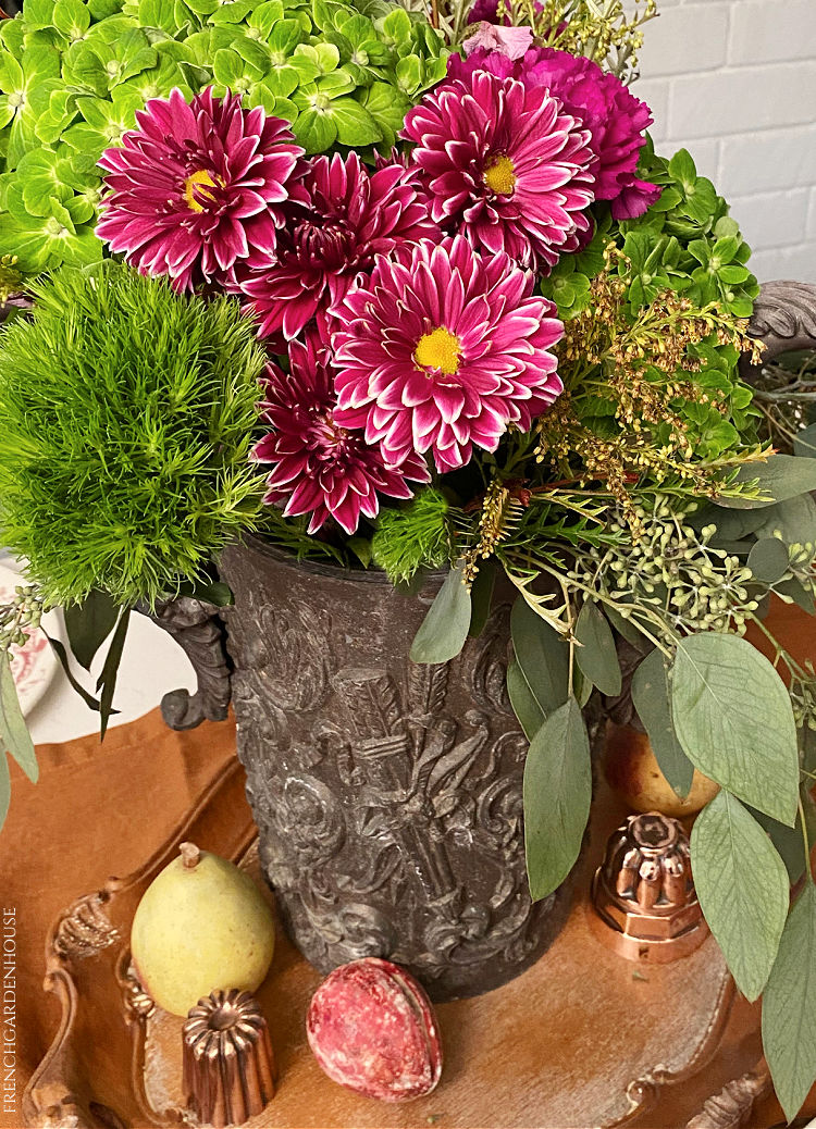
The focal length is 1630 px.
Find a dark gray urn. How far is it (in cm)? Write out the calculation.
Position in the image: (381, 777)
Endpoints: (255, 540), (482, 990)
Size in pixels = √((482 − 255)² + (990 − 540)²) = 504 px
Real size ≈ 21.6 cm
Distance from the camera = focal length × real size ÷ size in pixels = 1630 × 21.6 ÷ 504 = 69.9 cm
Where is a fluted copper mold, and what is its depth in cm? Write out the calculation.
Position in the image: (647, 892)
Endpoints: (641, 815), (654, 963)
Size in pixels = √((654 − 641)² + (963 − 815)²) = 149 px
Real size ≈ 7.1 cm
Distance from the camera = focal length × real size ÷ size in pixels = 1630 × 7.1 ÷ 149 = 77.7 cm
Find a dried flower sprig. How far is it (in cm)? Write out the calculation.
Position in the image: (635, 389)
Endpoints: (631, 530), (660, 293)
Size in pixels = √((660 − 631)² + (530 − 293)²) = 239 px
Real size ≈ 8.4 cm
Distance from the camera = focal length × real size ÷ size in pixels = 1630 × 8.4 ÷ 239 = 57.3 cm
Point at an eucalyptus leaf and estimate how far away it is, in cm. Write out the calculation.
Position in the image: (741, 890)
Endpoints: (720, 791), (758, 993)
Size in pixels = √((758 − 720)² + (993 − 791)²) = 206 px
Real size ≈ 7.3 cm
Distance from the camera = focal length × real size ÷ size in pixels = 1630 × 7.3 ÷ 206 = 57.8 cm
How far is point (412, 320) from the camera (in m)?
0.542
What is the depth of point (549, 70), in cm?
58.6
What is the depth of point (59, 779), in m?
0.869
